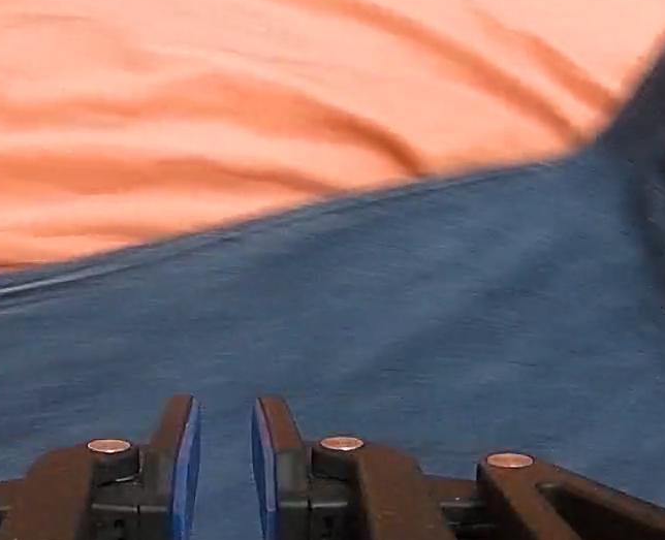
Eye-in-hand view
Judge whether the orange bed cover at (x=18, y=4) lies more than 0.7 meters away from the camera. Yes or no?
No
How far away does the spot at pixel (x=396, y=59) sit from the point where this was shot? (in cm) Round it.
Roughly 46 centimeters
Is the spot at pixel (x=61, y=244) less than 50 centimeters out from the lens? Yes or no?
Yes
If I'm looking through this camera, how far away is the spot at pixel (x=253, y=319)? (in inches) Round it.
Roughly 13 inches
